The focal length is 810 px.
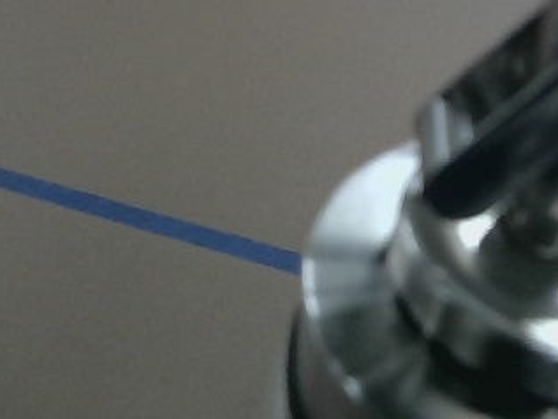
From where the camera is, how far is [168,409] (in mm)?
262

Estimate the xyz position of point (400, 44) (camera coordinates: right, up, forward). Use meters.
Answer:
(0.064, 0.087, 0.423)

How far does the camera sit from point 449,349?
2.94 inches

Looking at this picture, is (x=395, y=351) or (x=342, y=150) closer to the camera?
(x=395, y=351)

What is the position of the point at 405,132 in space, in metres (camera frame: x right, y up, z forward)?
(0.058, 0.035, 0.368)

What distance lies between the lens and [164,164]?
1.135 ft

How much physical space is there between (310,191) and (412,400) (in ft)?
0.87

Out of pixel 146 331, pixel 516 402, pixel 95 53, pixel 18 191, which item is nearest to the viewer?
pixel 516 402

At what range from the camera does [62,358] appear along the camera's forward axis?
275mm

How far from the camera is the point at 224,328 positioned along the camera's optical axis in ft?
0.94

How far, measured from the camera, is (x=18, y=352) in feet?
0.91

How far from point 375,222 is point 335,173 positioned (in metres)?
0.26

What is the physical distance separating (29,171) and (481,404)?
29.4cm

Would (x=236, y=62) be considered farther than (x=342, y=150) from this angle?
Yes

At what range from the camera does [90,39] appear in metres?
0.41

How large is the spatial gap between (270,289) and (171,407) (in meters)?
0.06

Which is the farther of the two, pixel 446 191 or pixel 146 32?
pixel 146 32

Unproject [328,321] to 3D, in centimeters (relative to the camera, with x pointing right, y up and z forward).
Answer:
(0.5, -1.1, 7.9)

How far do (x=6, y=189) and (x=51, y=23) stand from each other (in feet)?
0.41

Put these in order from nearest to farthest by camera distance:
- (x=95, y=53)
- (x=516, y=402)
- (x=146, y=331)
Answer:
(x=516, y=402)
(x=146, y=331)
(x=95, y=53)

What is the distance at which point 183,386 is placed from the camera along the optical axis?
0.881ft

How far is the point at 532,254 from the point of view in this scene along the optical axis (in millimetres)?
75

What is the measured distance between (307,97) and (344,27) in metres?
0.07
